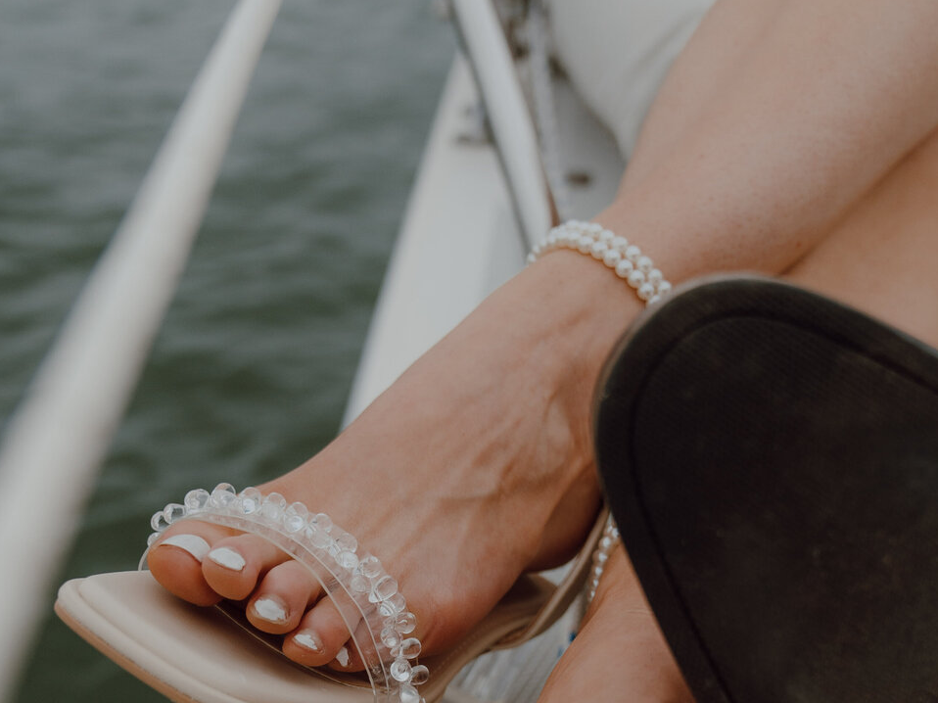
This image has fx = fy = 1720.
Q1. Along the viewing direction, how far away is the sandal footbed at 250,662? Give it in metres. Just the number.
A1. 0.692

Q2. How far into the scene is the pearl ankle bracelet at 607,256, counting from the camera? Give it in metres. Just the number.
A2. 0.790

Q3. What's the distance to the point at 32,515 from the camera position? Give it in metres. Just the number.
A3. 0.436

